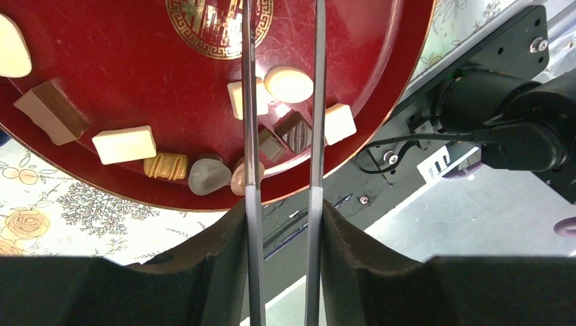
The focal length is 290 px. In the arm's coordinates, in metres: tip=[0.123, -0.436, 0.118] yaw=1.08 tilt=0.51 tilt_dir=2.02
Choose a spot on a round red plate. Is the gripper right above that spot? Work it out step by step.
Round red plate: pixel (140, 60)
Spot straight below the gripper: (245, 133)
Error right in the picture ~ -0.068 m
Error up in the picture ~ 0.059 m
Picture right, in the arm's axes = (cos(yaw), sin(yaw)) = (cos(1.08), sin(1.08)) = (0.471, 0.882)
Picture up, in the arm's axes = (-sin(yaw), cos(yaw)) = (-0.882, 0.471)
Move = error right * picture right + error up * picture up = -0.068 * (0.471, 0.882) + 0.059 * (-0.882, 0.471) = (-0.084, -0.032) m
New position = tip + move = (0.123, -0.436) + (-0.084, -0.032) = (0.039, -0.468) m
Distance to move = sqrt((-0.084)**2 + (-0.032)**2) = 0.090 m
Lined up (within 0.02 m)? 0.090 >= 0.02, so no
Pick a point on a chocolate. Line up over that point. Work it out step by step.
Chocolate: pixel (43, 103)
Spot straight below the gripper: (245, 133)
Error right in the picture ~ -0.124 m
Error up in the picture ~ 0.039 m
Picture right, in the arm's axes = (cos(yaw), sin(yaw)) = (cos(1.08), sin(1.08)) = (0.471, 0.882)
Picture up, in the arm's axes = (-sin(yaw), cos(yaw)) = (-0.882, 0.471)
Move = error right * picture right + error up * picture up = -0.124 * (0.471, 0.882) + 0.039 * (-0.882, 0.471) = (-0.093, -0.091) m
New position = tip + move = (0.123, -0.436) + (-0.093, -0.091) = (0.030, -0.527) m
Distance to move = sqrt((-0.093)**2 + (-0.091)**2) = 0.130 m
Lined up before the move (within 0.02 m)? 0.130 >= 0.02, so no
